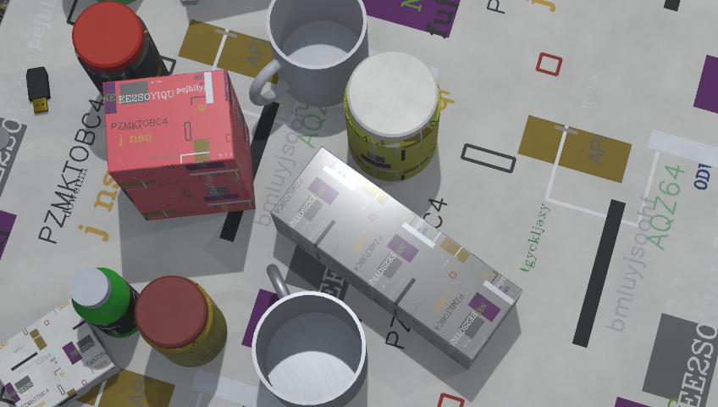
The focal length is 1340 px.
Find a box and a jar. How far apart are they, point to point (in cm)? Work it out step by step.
Box: at (179, 144), depth ~ 101.1 cm
Jar: at (115, 45), depth ~ 105.6 cm
Difference across the image ~ 9.8 cm
Depth difference = 105.6 - 101.1 = 4.5 cm
Distance = sqrt(difference across the image**2 + depth difference**2) = sqrt(9.8**2 + 4.5**2) = 10.8 cm
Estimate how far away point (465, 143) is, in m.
1.175
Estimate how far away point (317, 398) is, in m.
1.122
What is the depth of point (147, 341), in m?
1.039
